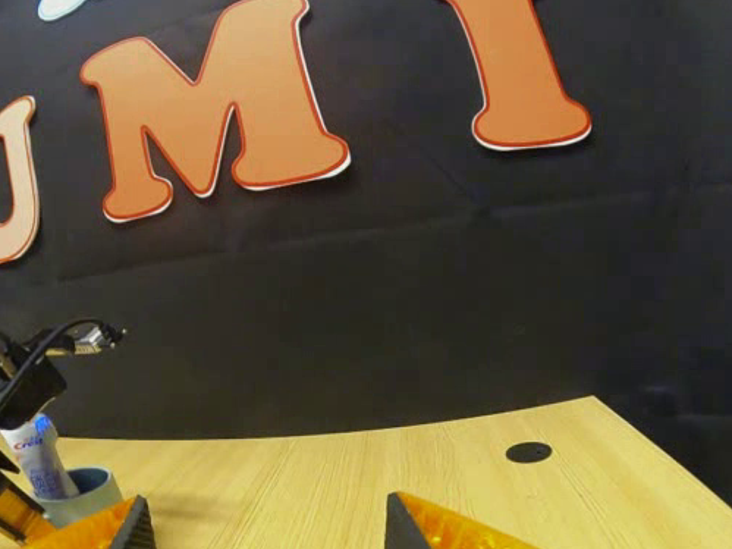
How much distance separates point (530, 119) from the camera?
0.536 metres

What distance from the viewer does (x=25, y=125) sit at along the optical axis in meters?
0.619

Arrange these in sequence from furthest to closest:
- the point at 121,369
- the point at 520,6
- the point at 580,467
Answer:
the point at 121,369 > the point at 520,6 > the point at 580,467

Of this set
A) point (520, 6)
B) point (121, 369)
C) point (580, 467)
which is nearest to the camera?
point (580, 467)

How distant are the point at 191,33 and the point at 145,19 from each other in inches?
3.99

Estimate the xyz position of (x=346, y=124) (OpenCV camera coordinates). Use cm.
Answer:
(-1.6, -21.2, 56.0)

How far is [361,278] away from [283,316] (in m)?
0.119

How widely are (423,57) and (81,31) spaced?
22.21 inches

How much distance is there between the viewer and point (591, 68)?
51.7 centimetres

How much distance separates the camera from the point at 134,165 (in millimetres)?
595

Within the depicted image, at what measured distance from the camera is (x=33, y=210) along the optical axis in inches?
24.99

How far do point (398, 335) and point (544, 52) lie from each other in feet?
1.535

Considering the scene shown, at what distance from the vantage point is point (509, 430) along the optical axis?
0.555 meters

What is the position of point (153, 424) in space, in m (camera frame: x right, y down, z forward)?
(-0.330, 0.274, 0.656)

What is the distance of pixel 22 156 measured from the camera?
2.051 ft

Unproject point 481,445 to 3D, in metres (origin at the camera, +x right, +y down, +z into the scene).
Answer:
(0.150, 0.229, 0.528)

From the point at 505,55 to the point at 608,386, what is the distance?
1.665 feet

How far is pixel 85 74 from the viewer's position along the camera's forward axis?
588 millimetres

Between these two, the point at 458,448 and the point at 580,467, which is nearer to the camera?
the point at 580,467

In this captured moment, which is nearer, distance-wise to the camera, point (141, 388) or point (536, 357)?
point (536, 357)

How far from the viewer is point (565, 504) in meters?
0.364

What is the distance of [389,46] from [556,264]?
14.65 inches
